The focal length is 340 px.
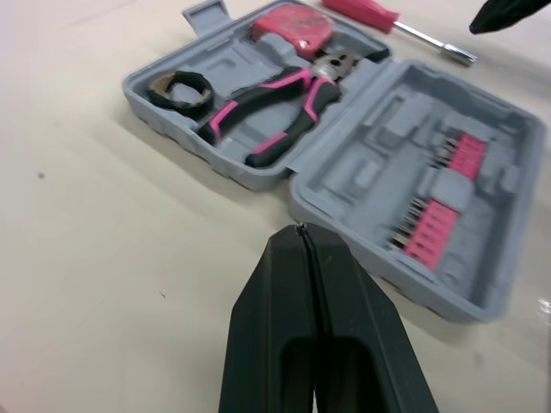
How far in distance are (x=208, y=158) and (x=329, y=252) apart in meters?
0.127

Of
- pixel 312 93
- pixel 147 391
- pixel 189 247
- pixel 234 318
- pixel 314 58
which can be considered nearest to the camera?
pixel 234 318

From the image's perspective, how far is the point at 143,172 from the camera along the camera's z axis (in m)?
0.184

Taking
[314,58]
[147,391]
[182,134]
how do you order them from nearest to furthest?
1. [147,391]
2. [182,134]
3. [314,58]

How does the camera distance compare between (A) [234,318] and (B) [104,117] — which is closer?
(A) [234,318]

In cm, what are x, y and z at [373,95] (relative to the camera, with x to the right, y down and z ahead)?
(6.8, -7.8, 23.6)

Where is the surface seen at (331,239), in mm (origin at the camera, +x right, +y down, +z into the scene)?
(13, 8, 79)

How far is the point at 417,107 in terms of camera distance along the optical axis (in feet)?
0.779

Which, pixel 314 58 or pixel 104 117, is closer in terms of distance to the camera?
pixel 104 117

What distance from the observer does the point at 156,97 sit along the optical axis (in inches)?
7.95

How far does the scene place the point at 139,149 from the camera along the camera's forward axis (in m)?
0.193

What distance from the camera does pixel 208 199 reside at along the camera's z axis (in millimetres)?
177

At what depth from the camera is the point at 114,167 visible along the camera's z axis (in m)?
0.184

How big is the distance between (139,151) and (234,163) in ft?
0.197

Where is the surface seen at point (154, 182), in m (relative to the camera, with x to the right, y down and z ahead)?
(-0.065, -0.013, 0.180)

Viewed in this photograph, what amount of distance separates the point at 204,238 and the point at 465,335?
0.415ft

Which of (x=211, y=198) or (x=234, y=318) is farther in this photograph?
(x=211, y=198)

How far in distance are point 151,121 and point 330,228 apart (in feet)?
0.404

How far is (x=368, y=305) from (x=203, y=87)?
190mm

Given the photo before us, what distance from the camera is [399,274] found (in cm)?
15.3

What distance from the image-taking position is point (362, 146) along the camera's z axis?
0.204m

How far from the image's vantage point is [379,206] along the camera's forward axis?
0.589 ft

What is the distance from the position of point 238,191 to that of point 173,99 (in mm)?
76
